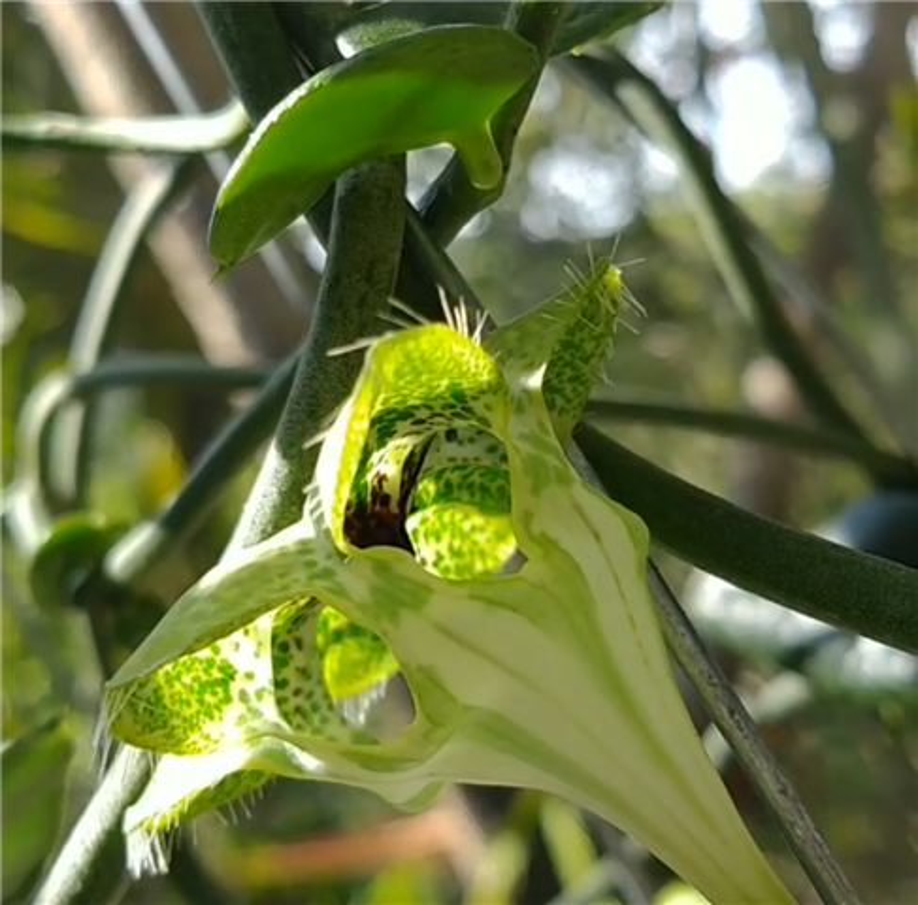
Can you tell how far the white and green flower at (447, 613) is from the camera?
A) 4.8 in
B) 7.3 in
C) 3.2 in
A
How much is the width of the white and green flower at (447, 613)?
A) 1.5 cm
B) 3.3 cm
B
